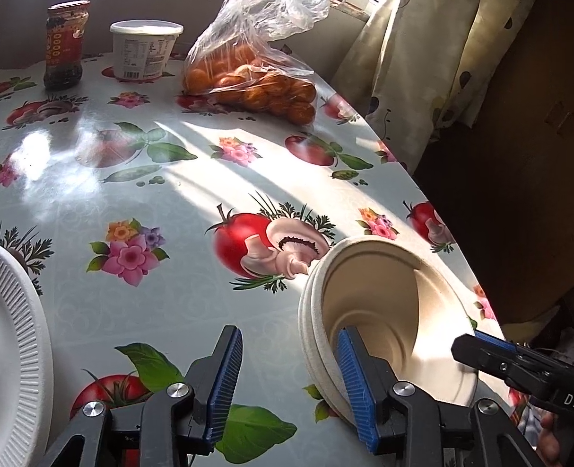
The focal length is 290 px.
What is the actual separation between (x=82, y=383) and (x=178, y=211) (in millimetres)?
150

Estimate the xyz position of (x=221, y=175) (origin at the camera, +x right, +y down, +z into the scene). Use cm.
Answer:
(-6.3, -5.7, 27.4)

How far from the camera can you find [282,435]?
0.461 ft

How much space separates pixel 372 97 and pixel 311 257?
0.464m

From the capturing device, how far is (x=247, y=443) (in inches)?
5.16

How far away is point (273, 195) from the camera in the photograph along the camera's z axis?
281 millimetres

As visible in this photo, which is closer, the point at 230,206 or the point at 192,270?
the point at 192,270

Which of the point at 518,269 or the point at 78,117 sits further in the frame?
the point at 518,269

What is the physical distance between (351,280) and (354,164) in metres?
0.249

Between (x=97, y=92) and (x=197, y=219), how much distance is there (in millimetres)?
288

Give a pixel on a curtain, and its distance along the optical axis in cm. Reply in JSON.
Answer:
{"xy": [441, 36], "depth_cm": 43.7}

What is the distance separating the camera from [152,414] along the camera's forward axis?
0.061 meters

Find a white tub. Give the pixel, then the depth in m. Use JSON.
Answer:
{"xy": [144, 49], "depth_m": 0.324}

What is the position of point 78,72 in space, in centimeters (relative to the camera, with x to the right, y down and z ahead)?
(-31.1, -25.2, 30.4)

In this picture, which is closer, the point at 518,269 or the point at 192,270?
the point at 192,270

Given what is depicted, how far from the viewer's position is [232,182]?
272mm

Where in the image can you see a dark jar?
[65,43]

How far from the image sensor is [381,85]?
53.2cm

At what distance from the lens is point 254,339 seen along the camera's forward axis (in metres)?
0.178

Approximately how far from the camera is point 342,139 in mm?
431
